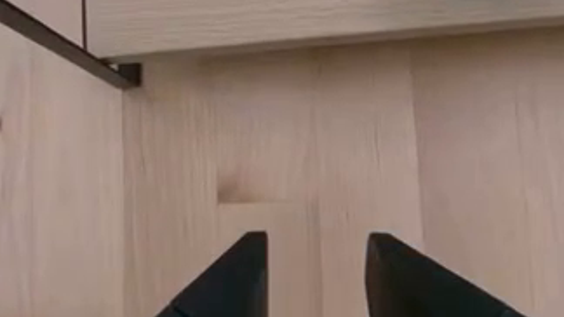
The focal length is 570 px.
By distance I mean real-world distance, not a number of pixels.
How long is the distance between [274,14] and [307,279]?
0.120 meters

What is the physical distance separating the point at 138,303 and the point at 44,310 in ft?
0.155

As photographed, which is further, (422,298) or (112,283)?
(112,283)

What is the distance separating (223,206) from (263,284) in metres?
0.183

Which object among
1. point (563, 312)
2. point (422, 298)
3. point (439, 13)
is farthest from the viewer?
point (563, 312)

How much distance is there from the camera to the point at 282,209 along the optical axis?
26.8 centimetres

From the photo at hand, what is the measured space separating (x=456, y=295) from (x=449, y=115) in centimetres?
20.2

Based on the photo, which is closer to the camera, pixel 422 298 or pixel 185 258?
pixel 422 298

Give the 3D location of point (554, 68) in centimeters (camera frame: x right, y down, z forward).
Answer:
(12.7, -4.2, 26.8)

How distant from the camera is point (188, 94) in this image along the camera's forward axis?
0.913 ft

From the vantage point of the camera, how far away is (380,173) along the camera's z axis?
0.267 m

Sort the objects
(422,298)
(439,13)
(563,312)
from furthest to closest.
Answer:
(563,312)
(439,13)
(422,298)

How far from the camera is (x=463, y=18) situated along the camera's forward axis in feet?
0.750

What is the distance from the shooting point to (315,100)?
10.77 inches

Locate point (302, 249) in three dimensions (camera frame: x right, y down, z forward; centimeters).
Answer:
(0.9, 4.3, 26.5)

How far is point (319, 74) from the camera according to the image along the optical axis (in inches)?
10.83

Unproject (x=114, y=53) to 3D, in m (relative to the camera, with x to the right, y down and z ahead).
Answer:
(-0.070, -0.044, 0.235)

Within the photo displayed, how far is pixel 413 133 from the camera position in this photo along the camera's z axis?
26.8cm

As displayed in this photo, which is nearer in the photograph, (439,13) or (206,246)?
(439,13)

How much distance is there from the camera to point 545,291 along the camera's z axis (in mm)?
255

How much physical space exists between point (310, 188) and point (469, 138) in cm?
7.7

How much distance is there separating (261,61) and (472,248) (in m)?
0.132

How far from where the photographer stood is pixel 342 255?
263mm
